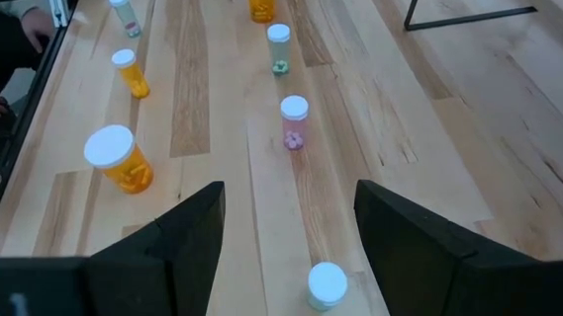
From the camera's perspective, is 'to the left of the small medicine bottle at column 113, row 154' a wrong description of where the pink bottle at column 295, row 108 is?
yes
Going straight to the small medicine bottle at column 113, row 154 from the pink bottle at column 295, row 108, does the wrist move toward the image's left or right side?
left
